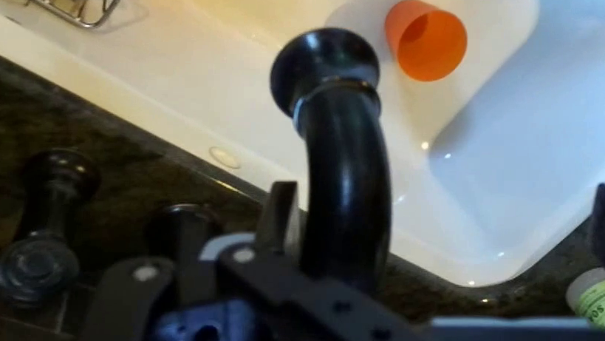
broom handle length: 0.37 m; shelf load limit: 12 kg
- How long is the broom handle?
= The broom handle is 0.37 m long.
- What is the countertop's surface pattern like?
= The countertop is dark with a mottled, stone-like pattern.
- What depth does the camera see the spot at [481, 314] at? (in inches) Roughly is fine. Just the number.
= 23
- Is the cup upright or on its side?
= The cup is lying on its side.
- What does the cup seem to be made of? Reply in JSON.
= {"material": "plastic"}
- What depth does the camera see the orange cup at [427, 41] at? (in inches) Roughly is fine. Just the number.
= 21
